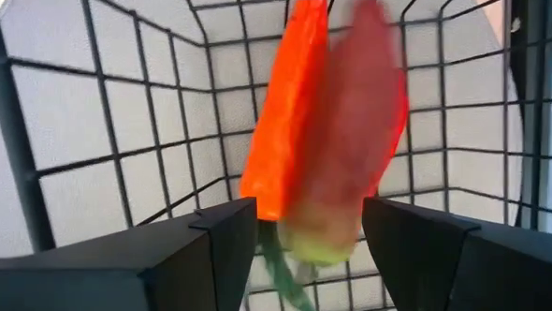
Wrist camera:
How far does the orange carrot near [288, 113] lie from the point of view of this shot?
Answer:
0.164 m or so.
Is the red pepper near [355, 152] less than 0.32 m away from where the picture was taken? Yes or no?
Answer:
Yes
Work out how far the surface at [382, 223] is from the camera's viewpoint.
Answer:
Estimated at 0.095 m.
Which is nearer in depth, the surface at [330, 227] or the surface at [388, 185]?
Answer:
The surface at [330, 227] is closer to the camera.
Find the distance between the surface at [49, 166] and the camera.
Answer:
Roughly 0.201 m from the viewpoint.
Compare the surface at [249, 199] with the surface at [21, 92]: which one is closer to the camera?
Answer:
Closer: the surface at [249, 199]
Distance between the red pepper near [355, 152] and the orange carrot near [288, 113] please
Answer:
It's about 0.044 m.
